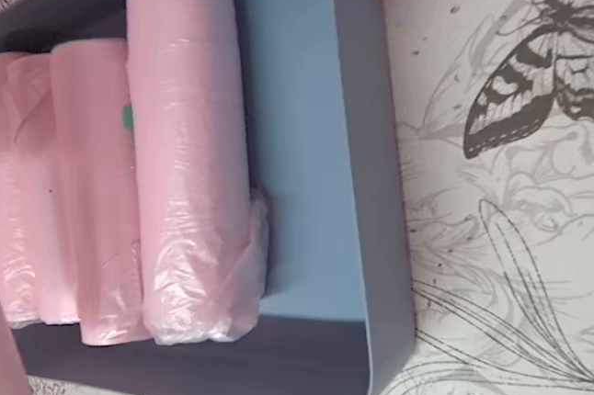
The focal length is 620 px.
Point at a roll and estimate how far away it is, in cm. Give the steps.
Location: (206, 242)
Endpoints: (136, 157), (246, 151)
Apparent size = √((246 − 136)² + (157 − 151)²) = 110 px
Real size ≈ 4.5 cm
Depth = focal length × real size ÷ apparent size = 620 × 4.5 ÷ 110 = 25.4 cm
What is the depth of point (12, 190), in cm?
32.5
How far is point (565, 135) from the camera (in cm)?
19.1
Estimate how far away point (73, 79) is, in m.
0.278
